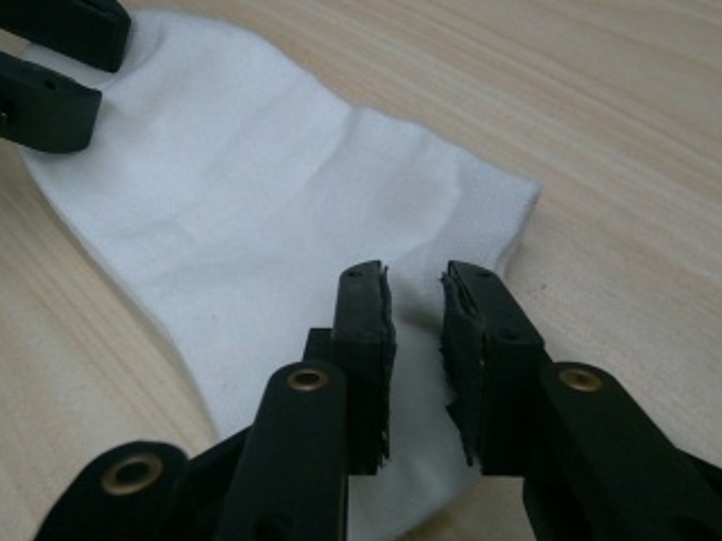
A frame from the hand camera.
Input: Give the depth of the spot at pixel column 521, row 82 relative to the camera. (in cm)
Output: Close to 14.8 cm.
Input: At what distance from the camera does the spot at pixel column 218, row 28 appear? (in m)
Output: It's roughly 0.163 m from the lens.
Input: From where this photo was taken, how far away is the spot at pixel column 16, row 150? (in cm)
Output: About 16.4 cm.
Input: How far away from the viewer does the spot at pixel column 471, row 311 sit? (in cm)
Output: The depth is 8.0 cm.
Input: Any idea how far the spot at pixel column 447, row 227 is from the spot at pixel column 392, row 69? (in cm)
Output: I'd say 7.7 cm.
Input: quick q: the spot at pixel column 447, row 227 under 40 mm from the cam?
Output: No
